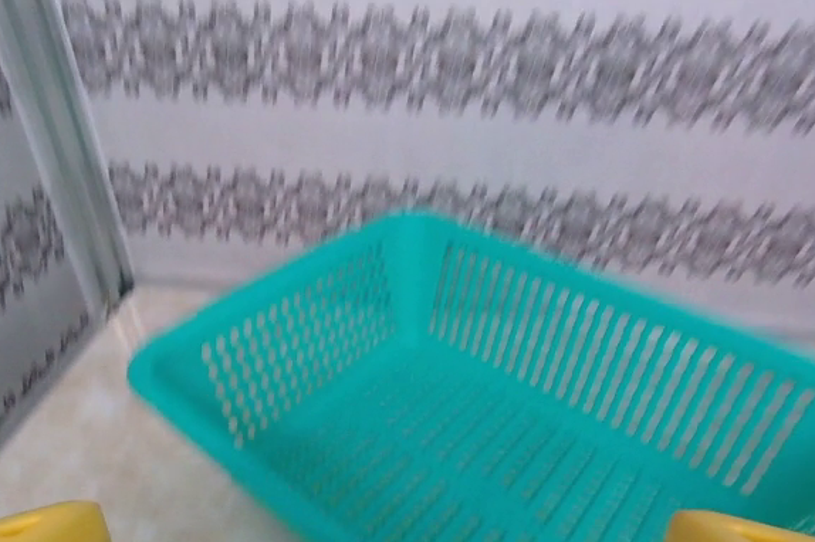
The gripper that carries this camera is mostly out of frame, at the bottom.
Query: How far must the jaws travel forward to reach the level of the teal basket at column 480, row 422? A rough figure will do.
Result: 10 inches
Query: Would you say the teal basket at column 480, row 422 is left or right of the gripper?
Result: right
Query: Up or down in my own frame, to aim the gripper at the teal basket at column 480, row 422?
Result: down
